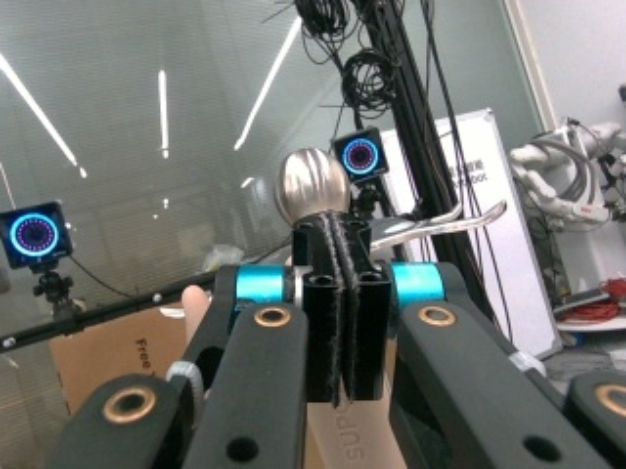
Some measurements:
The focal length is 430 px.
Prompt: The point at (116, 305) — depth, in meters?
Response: about 1.033m

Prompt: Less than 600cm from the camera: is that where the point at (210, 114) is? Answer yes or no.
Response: yes

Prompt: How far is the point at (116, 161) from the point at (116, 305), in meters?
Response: about 1.769m

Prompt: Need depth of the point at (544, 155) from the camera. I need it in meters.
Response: about 2.576m

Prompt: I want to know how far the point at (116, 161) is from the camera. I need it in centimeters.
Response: about 252.4cm

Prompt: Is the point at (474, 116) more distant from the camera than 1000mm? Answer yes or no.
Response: yes

